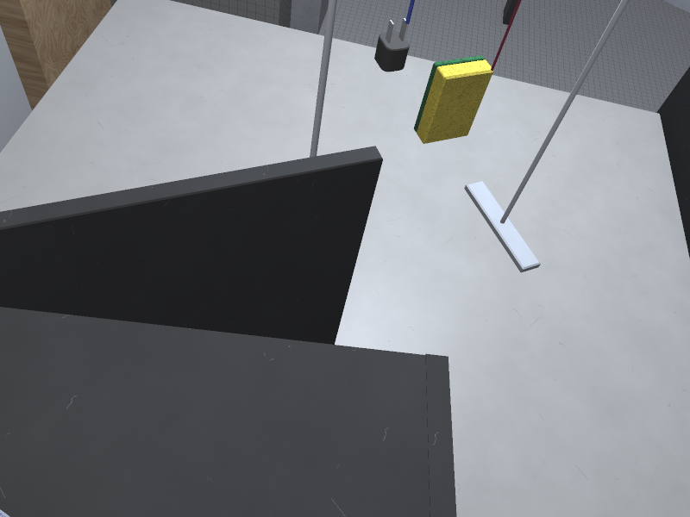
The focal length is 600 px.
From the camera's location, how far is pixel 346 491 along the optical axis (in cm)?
28.7

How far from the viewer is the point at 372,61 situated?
104.7 cm

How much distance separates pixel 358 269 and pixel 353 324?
8.4 centimetres

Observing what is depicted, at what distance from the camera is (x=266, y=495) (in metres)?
0.281

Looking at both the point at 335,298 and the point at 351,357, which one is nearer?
the point at 351,357

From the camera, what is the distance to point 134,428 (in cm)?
29.1

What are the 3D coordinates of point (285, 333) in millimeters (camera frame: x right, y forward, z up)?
(-59, 590, -75)

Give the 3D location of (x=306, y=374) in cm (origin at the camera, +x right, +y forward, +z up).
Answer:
(-2.1, 32.0, -6.2)

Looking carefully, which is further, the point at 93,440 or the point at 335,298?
the point at 335,298

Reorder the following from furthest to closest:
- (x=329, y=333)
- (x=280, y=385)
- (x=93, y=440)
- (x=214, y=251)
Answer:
(x=329, y=333) → (x=214, y=251) → (x=280, y=385) → (x=93, y=440)

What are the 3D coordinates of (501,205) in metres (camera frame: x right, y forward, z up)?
(0.233, 0.887, 0.079)

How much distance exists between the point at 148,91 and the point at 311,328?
536mm

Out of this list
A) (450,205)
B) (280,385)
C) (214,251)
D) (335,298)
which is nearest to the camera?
(280,385)

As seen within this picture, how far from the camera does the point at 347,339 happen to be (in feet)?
2.369

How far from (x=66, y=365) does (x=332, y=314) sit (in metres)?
0.317

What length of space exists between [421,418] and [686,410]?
0.569 meters

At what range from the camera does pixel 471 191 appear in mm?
880

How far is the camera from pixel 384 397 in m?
0.318

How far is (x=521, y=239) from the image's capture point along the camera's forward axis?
32.98 inches

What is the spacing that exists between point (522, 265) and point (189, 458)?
0.618m

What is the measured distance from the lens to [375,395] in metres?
0.318

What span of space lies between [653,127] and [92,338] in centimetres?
103.3
